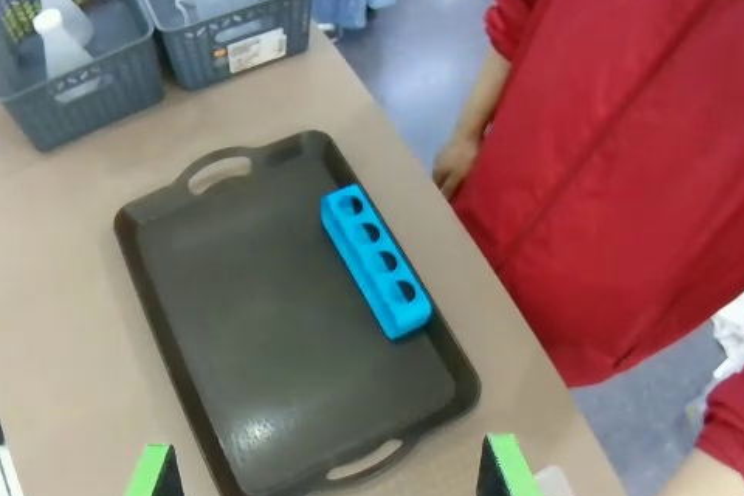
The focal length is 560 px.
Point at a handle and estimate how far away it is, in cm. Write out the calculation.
Pixel: (377, 461)
Endpoints: (330, 484), (410, 443)
Size in pixels = √((410 − 330)² + (484 − 443)²) = 90 px
Actual size ≈ 8.8 cm
Depth = focal length × actual size ÷ size in pixels = 560 × 8.8 ÷ 90 = 54.8 cm
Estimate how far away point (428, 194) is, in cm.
68.0
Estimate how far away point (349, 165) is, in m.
0.655
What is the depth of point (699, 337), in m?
1.551
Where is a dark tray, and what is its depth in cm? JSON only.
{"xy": [295, 389], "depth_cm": 58.2}
